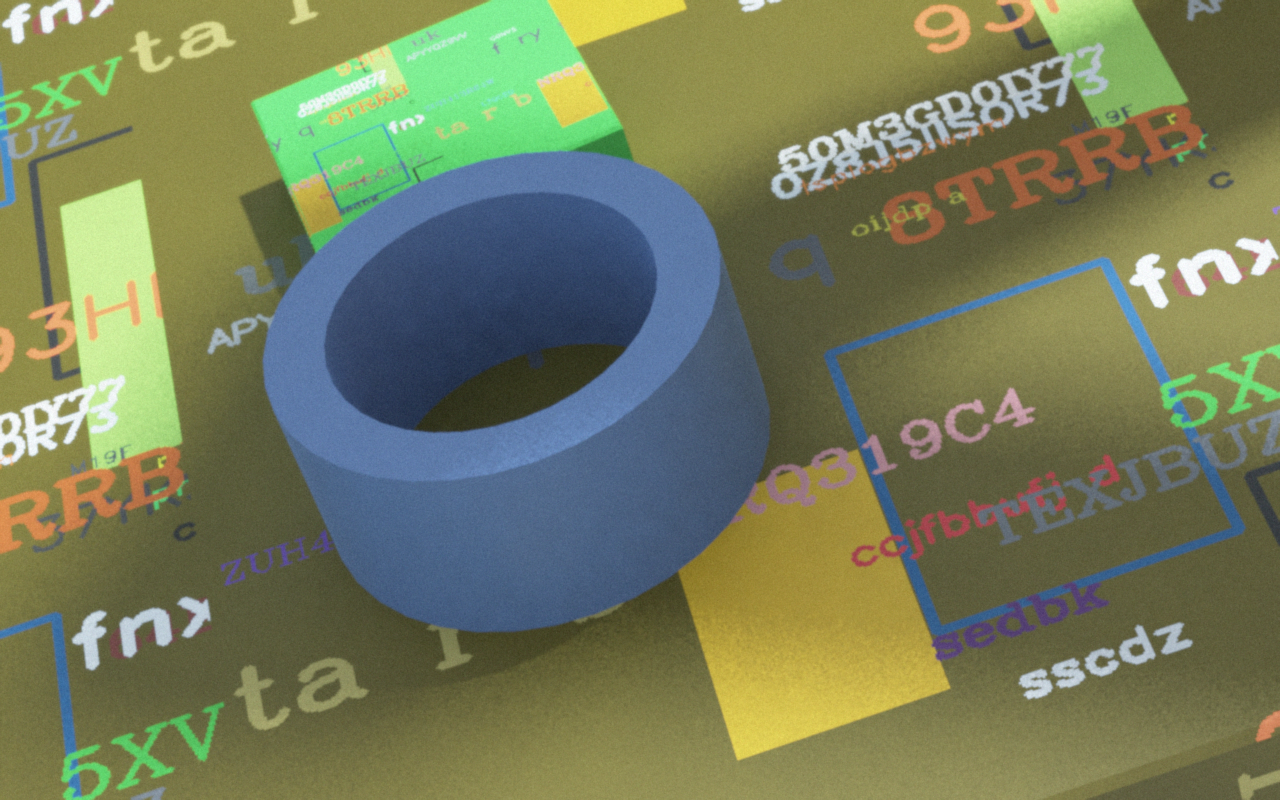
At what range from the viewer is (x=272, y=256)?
2.795 feet

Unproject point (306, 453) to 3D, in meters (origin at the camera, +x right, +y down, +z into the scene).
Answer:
(-0.072, 0.012, 0.726)

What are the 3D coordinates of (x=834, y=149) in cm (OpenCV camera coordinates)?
(4.8, -6.1, 82.6)

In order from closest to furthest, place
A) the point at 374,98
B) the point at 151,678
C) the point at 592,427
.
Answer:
the point at 592,427
the point at 151,678
the point at 374,98

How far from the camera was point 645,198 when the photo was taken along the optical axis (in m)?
0.75

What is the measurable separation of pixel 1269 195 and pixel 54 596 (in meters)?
0.29

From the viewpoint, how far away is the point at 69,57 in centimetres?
93.9

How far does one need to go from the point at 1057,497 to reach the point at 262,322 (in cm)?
21.7

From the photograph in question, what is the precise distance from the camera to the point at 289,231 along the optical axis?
858mm

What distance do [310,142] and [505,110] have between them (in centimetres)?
5.0

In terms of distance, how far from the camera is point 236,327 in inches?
32.89

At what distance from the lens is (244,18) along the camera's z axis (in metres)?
0.93

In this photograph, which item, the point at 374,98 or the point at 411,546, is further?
the point at 374,98

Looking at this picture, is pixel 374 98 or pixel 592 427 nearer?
pixel 592 427

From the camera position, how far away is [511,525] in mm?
713

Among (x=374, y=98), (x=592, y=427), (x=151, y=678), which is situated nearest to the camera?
(x=592, y=427)

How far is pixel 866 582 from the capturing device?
28.35 inches

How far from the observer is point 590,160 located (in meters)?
0.77

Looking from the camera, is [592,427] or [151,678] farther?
[151,678]

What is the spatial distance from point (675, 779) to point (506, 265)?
14.5 centimetres

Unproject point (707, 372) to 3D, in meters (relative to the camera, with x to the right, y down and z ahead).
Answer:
(0.014, -0.006, 0.722)

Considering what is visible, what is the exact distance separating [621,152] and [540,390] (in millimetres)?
66

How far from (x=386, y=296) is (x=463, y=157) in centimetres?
6.0
